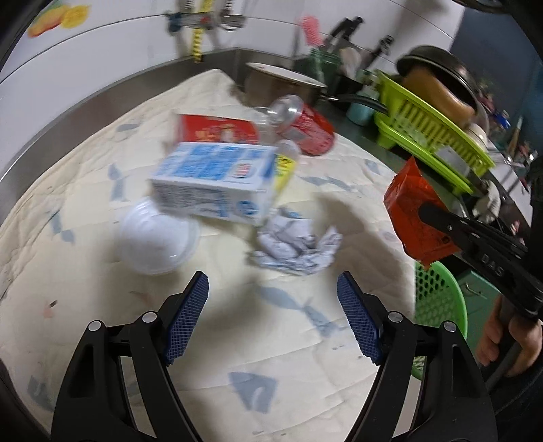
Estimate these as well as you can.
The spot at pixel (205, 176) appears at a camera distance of 157 millimeters.
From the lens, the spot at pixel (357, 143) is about 451 millimeters away.
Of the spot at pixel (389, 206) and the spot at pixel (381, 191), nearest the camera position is the spot at pixel (389, 206).
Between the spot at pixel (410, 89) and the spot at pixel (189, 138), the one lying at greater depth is the spot at pixel (410, 89).
